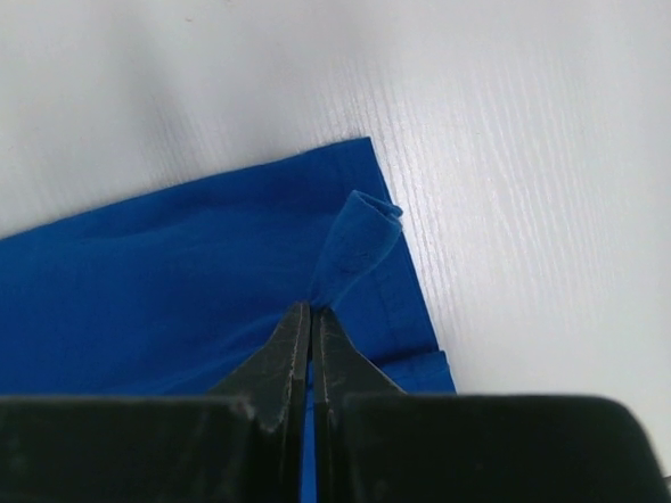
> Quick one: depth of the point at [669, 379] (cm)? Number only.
29.4
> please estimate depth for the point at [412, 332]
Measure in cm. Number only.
25.7
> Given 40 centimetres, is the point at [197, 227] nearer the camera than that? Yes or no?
Yes
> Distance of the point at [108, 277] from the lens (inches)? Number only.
8.7
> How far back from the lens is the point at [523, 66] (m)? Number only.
0.242
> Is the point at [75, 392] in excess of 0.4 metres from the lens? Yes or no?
No
